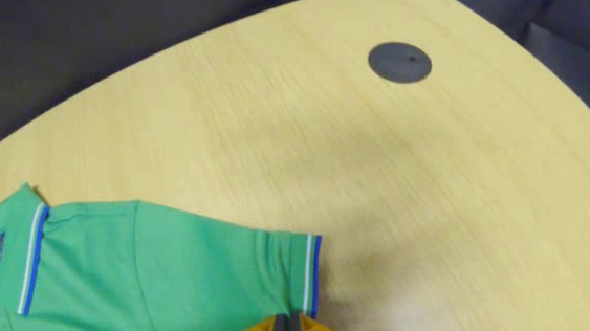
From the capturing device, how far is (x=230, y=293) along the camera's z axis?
0.598 ft

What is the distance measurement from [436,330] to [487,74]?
0.769 feet

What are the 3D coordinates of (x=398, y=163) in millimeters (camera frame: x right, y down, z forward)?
(69, -1, 216)

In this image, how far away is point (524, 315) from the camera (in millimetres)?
150

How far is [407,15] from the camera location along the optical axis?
30.2 cm

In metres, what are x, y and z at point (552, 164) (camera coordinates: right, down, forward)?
(0.196, -0.002, 0.201)

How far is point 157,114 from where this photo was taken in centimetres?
26.3

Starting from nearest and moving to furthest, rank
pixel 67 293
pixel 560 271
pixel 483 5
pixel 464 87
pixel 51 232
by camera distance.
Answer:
pixel 560 271 → pixel 67 293 → pixel 51 232 → pixel 464 87 → pixel 483 5

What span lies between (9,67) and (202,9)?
0.21m

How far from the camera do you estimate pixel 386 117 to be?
237 millimetres

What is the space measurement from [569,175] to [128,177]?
1.113 feet

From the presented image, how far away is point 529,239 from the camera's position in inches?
6.96

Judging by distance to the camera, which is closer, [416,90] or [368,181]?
[368,181]

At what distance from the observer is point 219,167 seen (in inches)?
9.04

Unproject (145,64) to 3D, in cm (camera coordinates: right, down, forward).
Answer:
(-15.0, -11.7, 30.3)

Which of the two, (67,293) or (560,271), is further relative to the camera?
(67,293)

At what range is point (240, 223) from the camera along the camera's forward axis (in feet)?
0.68

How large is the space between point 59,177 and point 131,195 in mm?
88

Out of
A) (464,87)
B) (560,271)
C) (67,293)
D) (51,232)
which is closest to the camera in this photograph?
(560,271)

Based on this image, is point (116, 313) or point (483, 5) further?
point (483, 5)

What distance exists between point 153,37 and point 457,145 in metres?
0.30

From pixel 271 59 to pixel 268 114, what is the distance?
2.79 inches

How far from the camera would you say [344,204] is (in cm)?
20.5
